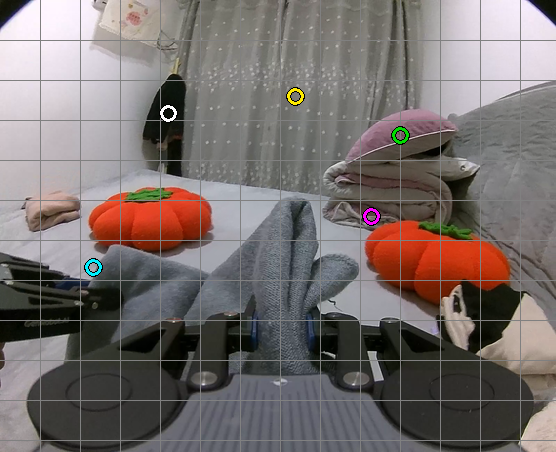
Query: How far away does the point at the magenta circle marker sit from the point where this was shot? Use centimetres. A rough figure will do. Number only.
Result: 93
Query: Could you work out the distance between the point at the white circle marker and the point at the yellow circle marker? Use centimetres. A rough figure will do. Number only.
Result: 131
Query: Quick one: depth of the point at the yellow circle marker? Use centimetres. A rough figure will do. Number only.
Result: 221
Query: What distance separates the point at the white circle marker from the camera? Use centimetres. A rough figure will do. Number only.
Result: 230
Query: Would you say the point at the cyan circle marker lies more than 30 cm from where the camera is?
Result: yes
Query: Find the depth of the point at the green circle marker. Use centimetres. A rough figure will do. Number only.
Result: 75
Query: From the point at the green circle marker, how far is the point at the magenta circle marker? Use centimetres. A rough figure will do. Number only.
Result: 32
